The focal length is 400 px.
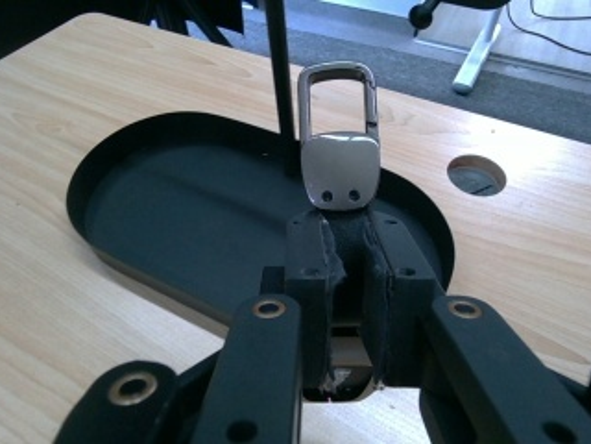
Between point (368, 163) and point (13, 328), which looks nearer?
point (368, 163)

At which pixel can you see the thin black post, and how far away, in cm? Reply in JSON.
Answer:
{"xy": [281, 74], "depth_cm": 26.1}

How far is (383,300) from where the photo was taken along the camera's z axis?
3.13 inches

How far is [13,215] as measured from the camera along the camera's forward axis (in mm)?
336

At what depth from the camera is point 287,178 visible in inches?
13.62

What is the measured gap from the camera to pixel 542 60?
1.557 metres

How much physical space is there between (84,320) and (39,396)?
0.050m

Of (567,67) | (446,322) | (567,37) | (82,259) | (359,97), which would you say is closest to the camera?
(446,322)

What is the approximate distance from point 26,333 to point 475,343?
301 millimetres

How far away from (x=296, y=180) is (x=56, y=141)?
0.783 ft

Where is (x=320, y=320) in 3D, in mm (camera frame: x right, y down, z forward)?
(5, 20, 79)

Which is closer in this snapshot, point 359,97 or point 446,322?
point 446,322

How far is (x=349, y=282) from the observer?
96mm

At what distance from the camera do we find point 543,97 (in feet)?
4.674

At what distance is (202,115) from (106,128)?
0.369ft

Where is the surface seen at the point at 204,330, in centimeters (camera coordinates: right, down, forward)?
(-6.0, 7.2, 26.8)

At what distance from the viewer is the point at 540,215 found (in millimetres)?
315

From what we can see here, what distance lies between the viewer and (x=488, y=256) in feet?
0.965

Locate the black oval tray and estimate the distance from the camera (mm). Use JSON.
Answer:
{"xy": [146, 213], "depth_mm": 329}

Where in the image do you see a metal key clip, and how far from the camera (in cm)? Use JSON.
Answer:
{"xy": [340, 139], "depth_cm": 10.7}
